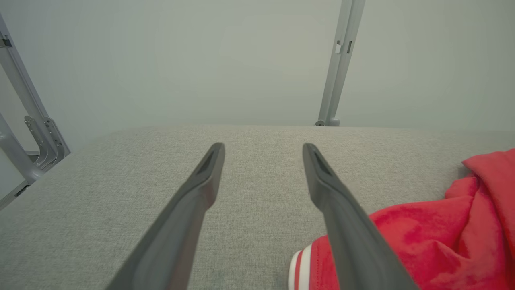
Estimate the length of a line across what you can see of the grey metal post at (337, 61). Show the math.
Physical size ≈ 6.7 cm
Endpoints: (329, 60), (349, 64)
Size in the image = √((349 − 329)² + (64 − 60)²) = 20 px
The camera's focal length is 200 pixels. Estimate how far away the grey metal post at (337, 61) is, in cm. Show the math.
Distance = focal length × physical size ÷ size in the image = 200 × 6.7 ÷ 20 = 67.0 cm
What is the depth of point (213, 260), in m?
0.169
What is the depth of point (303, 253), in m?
0.159
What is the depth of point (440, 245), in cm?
14.7
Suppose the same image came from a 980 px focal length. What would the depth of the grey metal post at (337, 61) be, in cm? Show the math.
Distance = focal length × physical size ÷ size in the image = 980 × 6.7 ÷ 20 = 328.3 cm
